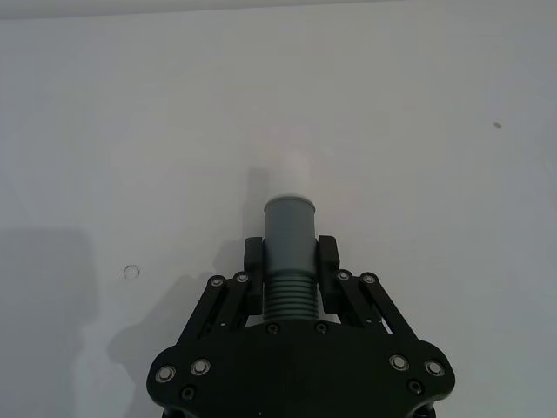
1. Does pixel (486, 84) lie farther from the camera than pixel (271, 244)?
yes
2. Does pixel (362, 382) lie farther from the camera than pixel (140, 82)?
no
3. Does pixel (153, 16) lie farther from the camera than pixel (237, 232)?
yes
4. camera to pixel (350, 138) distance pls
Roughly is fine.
20 cm
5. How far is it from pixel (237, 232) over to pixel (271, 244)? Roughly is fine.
3 cm
